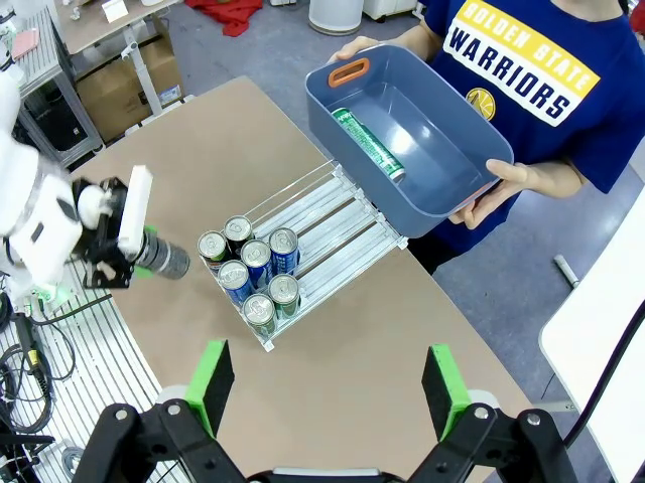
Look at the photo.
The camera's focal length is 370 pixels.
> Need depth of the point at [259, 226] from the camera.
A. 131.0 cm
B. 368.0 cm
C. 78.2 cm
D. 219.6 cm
C. 78.2 cm
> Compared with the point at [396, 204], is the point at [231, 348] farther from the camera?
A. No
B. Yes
B. Yes
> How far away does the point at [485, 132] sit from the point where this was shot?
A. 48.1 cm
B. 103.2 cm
A. 48.1 cm
